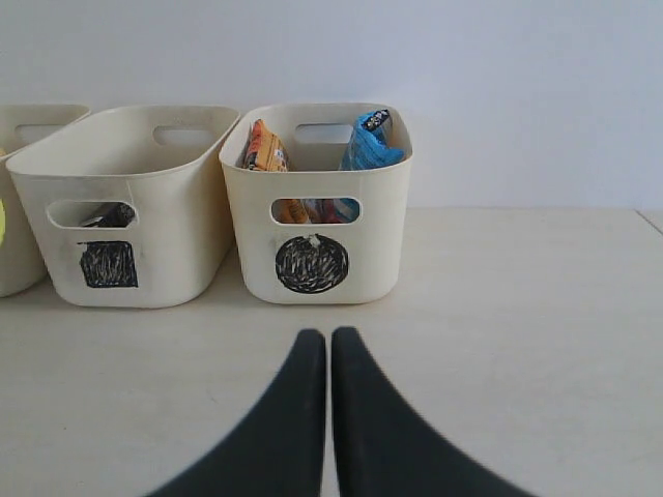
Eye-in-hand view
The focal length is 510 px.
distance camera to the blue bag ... 53 cm.
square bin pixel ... (136, 207)
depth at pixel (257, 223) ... 45 cm.
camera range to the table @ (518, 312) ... 49 cm.
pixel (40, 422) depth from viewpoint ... 38 cm.
